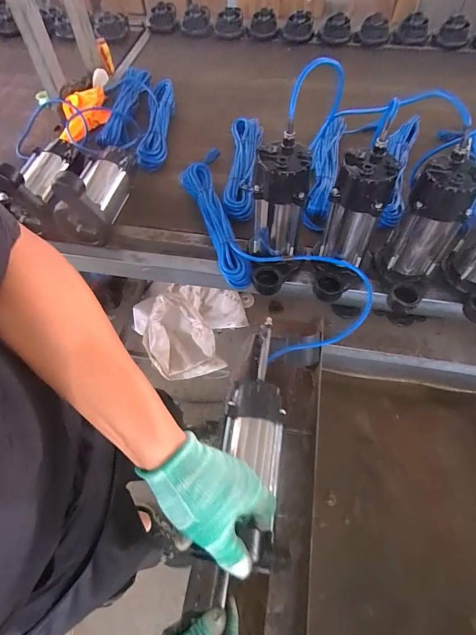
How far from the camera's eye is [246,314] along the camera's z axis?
160.9 centimetres

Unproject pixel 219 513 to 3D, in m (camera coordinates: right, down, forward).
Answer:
(-0.016, 0.166, 0.287)

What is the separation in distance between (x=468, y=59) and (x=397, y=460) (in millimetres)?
1280

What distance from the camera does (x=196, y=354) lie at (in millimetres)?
1308

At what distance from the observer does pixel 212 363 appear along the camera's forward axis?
129.2cm

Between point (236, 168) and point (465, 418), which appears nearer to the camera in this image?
point (465, 418)

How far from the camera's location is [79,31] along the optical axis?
42.34 inches

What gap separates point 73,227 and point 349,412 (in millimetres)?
694

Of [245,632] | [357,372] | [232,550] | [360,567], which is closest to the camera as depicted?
[232,550]

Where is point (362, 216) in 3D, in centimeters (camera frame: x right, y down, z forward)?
(21.4, -17.2, 60.0)

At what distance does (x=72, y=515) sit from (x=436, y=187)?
66.2cm

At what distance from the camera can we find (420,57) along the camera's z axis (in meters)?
1.180

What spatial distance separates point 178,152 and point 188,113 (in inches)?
5.01

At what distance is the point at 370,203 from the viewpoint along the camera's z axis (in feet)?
1.828

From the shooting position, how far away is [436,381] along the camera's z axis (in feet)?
2.277

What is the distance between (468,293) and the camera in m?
0.649

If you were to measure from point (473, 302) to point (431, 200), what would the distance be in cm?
22.0

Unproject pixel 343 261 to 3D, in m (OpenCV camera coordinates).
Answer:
(0.202, -0.107, 0.666)

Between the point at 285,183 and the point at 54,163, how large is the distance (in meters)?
0.583

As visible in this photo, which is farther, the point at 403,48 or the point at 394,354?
the point at 403,48

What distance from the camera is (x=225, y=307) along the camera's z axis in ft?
4.857

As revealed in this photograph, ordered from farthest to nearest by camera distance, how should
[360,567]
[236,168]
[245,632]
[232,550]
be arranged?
[236,168]
[360,567]
[245,632]
[232,550]

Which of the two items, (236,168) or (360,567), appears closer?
(360,567)
